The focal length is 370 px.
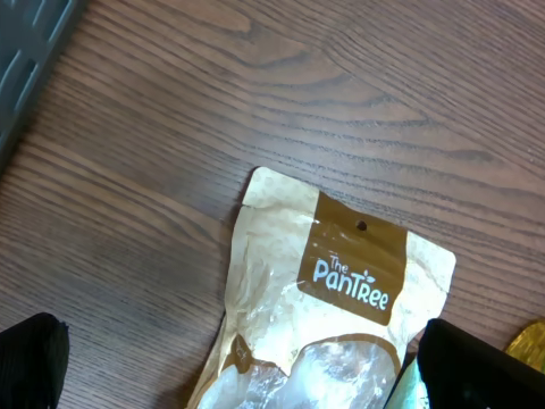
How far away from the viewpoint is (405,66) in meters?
0.249

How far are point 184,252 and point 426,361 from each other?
6.53 inches

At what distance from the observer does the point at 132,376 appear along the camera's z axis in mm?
232

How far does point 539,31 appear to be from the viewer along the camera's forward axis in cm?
26.5

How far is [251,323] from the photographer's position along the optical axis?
0.681 ft

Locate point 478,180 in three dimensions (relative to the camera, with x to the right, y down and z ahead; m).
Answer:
(0.141, -0.017, 0.266)

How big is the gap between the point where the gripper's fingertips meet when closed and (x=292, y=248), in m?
0.122

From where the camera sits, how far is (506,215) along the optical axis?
27.3 centimetres

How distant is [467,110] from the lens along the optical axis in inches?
10.24

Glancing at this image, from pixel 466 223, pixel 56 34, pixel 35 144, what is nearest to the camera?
pixel 56 34

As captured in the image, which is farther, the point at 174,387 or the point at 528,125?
the point at 528,125

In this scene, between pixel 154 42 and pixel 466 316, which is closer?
pixel 154 42

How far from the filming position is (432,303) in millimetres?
247

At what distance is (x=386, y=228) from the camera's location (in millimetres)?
251

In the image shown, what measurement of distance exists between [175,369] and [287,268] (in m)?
0.106

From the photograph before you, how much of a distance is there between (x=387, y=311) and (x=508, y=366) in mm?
164

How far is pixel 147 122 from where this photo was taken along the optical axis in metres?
0.221

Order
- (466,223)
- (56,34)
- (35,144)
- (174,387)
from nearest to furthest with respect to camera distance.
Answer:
(56,34) < (35,144) < (174,387) < (466,223)

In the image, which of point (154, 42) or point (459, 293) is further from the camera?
point (459, 293)

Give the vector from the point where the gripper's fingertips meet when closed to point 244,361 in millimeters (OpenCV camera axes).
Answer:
(-6, 55, 113)

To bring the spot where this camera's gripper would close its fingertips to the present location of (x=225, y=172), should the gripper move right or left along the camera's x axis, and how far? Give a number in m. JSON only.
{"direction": "left", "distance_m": 0.020}

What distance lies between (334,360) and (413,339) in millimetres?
65

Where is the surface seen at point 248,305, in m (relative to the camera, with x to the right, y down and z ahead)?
(-0.014, 0.057, 0.209)

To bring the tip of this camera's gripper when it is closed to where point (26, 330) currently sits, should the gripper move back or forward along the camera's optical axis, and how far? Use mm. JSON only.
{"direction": "back", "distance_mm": 17}

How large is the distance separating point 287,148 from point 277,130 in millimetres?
13

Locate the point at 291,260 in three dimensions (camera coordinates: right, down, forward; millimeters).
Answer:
(10, 32, 213)

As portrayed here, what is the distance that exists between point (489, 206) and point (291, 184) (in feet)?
0.471
